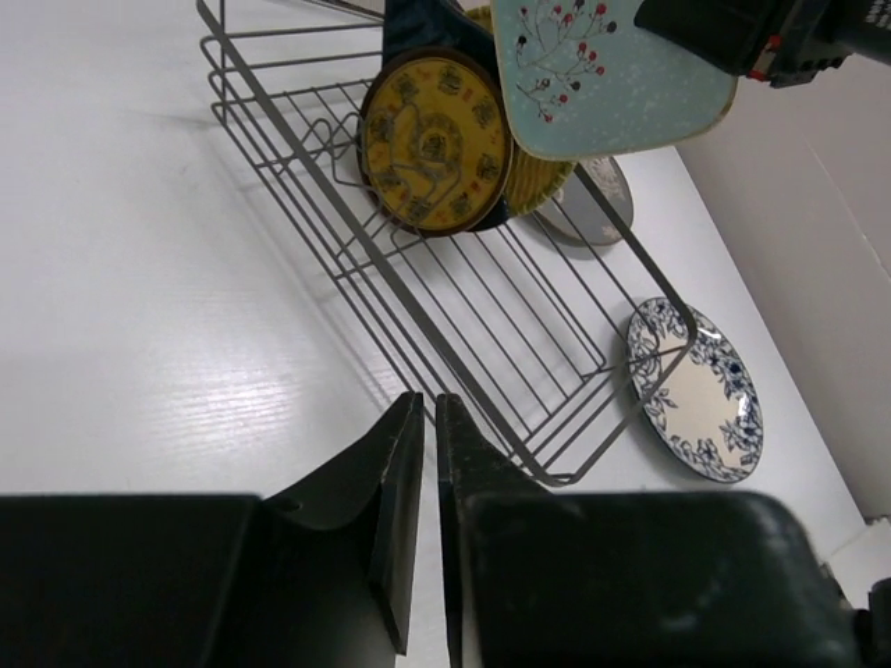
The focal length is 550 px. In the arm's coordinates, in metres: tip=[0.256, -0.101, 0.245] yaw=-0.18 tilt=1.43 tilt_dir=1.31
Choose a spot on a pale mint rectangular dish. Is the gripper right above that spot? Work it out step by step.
Pale mint rectangular dish: at (613, 77)
Going straight down, the gripper lands at: (249, 538)
Gap right in the picture ~ 0.120 m
Gap up in the picture ~ 0.233 m
Picture right, in the arm's axes = (cos(yaw), sin(yaw)) = (cos(-0.18), sin(-0.18)) = (0.984, -0.179)
Picture up, in the arm's axes = (-sin(yaw), cos(yaw)) = (0.179, 0.984)
Move = gap right * picture right + gap up * picture up = 0.120 * (0.984, -0.179) + 0.233 * (0.179, 0.984) = (0.160, 0.208) m
New position = tip + move = (0.256, -0.101) + (0.160, 0.208) = (0.416, 0.107) m
Length of the move = sqrt(0.160**2 + 0.208**2) = 0.262 m
Lined up (within 0.02 m)? 0.262 >= 0.02, so no
